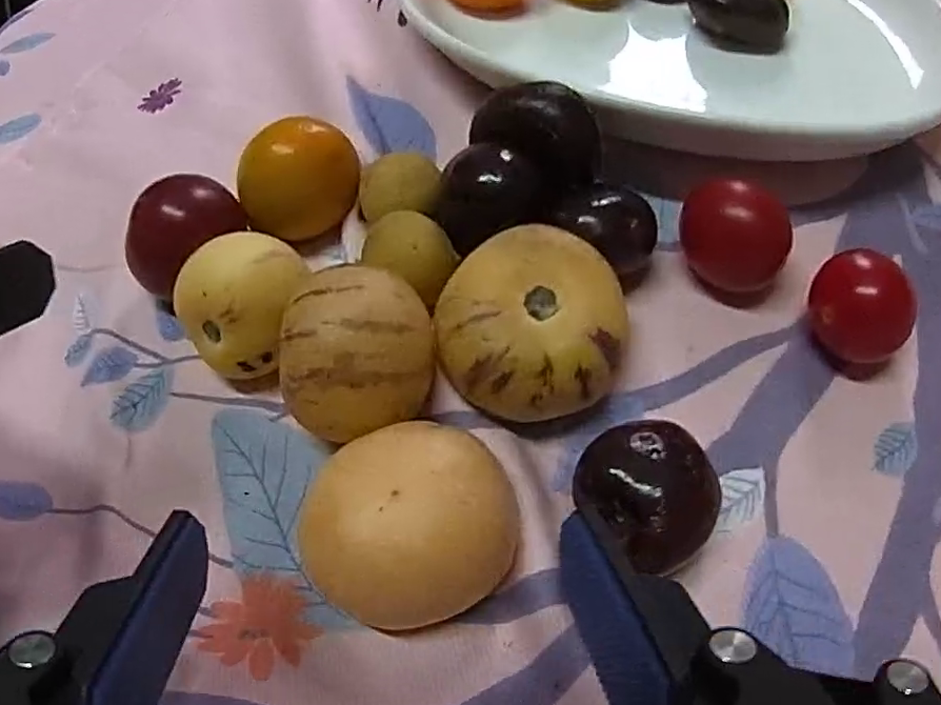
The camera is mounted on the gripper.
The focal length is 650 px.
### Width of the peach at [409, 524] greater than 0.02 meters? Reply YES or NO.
YES

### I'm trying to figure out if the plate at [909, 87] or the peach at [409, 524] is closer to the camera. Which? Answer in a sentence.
In the depth comparison of the plate at [909, 87] and the peach at [409, 524], the closer one is the peach.

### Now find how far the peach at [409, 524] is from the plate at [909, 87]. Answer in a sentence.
Taking depth into account, the plate at [909, 87] and the peach at [409, 524] are 256 millimeters apart.

